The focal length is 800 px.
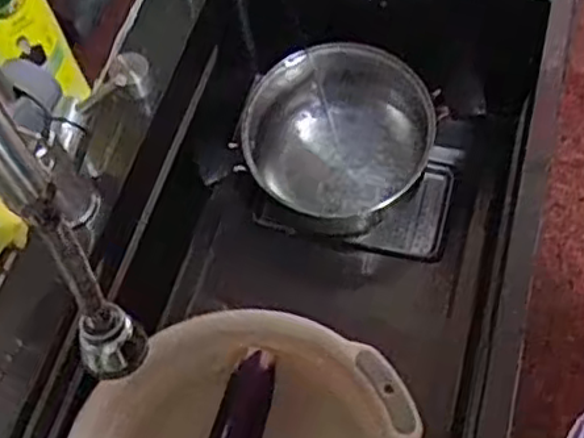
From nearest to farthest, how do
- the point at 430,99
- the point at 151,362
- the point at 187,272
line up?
1. the point at 151,362
2. the point at 430,99
3. the point at 187,272

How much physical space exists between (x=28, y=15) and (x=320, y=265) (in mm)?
444

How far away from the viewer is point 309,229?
2.976 ft

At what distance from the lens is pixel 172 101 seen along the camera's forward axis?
93.0 centimetres

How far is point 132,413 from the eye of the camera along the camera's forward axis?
30.03 inches

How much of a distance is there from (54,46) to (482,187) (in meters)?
0.493

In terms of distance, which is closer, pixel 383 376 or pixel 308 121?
pixel 383 376

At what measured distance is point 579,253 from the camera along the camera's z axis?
0.650m

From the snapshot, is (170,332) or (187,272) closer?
(170,332)

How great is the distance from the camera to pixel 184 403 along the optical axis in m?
0.771

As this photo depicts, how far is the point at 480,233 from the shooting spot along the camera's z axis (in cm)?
91.4

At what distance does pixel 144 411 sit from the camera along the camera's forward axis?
76.4 centimetres

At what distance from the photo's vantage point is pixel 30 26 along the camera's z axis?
2.222 feet

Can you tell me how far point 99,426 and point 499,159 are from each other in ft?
1.676

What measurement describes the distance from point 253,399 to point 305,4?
45.5 cm

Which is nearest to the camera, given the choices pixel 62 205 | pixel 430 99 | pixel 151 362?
pixel 62 205

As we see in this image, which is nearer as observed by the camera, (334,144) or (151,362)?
(151,362)

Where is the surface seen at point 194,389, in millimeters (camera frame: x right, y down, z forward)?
(-94, 166, 771)

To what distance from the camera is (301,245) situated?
3.075 ft

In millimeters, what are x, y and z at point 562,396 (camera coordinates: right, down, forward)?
(205, 135, 594)

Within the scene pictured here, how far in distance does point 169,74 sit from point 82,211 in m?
0.240

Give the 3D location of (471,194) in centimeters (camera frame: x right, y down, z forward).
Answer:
(21.1, -2.9, 92.9)

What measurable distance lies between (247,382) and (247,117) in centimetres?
29.4
